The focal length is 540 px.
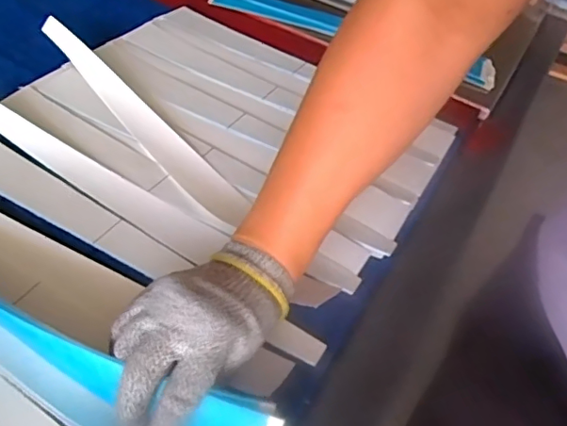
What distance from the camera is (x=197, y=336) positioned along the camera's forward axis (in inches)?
12.34

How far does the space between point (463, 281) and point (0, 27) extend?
61.0 cm

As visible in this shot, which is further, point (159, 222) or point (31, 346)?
point (159, 222)

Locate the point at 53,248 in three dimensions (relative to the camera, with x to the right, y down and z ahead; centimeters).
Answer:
(-18.9, 2.9, 42.9)

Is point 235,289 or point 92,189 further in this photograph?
point 92,189

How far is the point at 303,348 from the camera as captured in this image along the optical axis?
1.337 ft

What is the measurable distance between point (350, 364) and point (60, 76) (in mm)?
430

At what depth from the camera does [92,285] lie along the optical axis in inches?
16.14

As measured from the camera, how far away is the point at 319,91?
0.358 m

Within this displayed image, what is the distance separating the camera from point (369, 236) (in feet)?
1.640

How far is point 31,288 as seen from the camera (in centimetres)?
39.8

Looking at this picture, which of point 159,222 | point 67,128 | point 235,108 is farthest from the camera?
point 235,108

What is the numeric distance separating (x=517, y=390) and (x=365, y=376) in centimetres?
16.1

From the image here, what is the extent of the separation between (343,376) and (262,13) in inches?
21.41

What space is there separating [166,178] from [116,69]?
0.657 feet

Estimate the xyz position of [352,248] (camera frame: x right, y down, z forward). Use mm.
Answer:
(59, 30, 484)

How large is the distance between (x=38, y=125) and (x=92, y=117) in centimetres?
5.7

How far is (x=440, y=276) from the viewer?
502 millimetres

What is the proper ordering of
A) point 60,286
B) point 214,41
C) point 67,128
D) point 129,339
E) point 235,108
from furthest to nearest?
point 214,41
point 235,108
point 67,128
point 60,286
point 129,339

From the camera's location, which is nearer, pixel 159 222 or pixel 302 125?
pixel 302 125

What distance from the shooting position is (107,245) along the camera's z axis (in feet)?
1.446

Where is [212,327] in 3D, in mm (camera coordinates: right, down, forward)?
(-42, 67, 317)

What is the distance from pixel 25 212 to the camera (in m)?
0.449
